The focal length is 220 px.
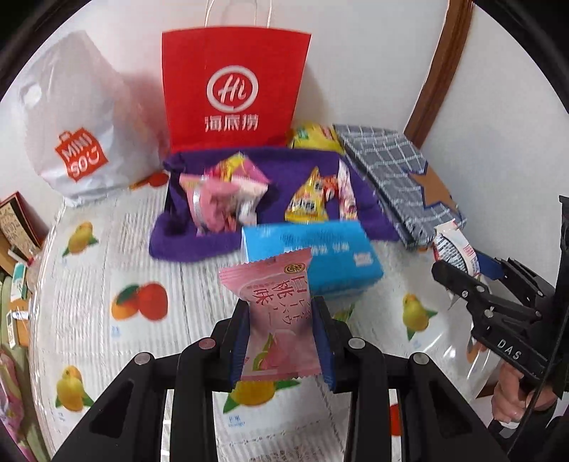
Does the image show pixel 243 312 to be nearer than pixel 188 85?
Yes

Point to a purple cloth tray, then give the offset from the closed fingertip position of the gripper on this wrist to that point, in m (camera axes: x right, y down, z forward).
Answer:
[199, 242], offset (-0.096, -0.040, 0.118)

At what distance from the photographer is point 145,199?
318mm

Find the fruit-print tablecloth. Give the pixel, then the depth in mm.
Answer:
(142, 249), 266 mm

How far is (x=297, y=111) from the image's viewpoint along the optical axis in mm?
454

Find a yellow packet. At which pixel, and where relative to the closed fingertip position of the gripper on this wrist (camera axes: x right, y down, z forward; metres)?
[306, 203], offset (0.038, -0.099, 0.186)

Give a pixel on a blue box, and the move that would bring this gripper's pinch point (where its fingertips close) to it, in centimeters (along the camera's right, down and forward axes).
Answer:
[320, 256], offset (4.3, -2.5, 10.1)

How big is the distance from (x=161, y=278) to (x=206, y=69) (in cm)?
31.2

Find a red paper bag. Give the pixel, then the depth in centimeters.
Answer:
(231, 89), 27.9 centimeters

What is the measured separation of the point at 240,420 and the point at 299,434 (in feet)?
0.209

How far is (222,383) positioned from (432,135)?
784 millimetres

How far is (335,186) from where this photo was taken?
363 mm

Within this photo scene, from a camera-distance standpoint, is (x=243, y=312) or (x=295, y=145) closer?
(x=243, y=312)

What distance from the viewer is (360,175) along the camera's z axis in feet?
1.247

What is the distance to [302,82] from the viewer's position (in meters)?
0.393

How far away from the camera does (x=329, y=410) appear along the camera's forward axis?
185mm

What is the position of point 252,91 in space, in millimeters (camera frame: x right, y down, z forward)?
(-46, -254, 292)

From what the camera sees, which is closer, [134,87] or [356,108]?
[134,87]

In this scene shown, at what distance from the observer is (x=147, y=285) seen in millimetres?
238

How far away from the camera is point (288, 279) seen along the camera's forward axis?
106mm

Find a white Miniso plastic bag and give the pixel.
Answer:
(82, 124)

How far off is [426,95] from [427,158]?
21.3 cm

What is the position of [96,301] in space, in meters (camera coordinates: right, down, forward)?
(-0.245, 0.073, 0.207)
